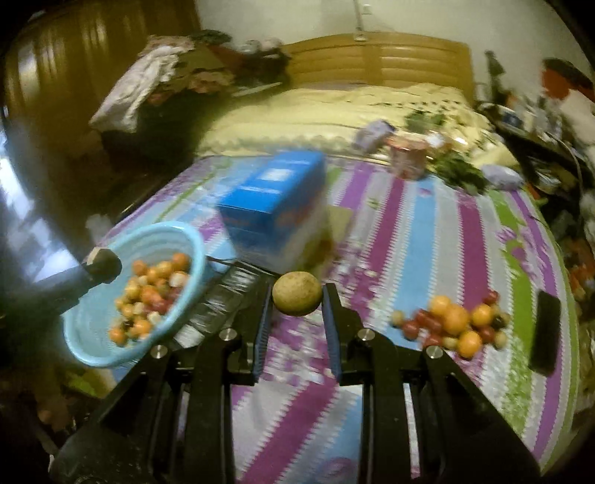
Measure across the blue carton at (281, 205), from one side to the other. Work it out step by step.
Real size ≈ 14.0 cm
Opposite edges: (256, 172), (312, 246)
Size in the image = √((312 - 256)² + (246 - 172)²) = 93 px
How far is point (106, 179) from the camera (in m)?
1.127
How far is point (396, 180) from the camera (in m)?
0.584
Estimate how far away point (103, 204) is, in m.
1.135
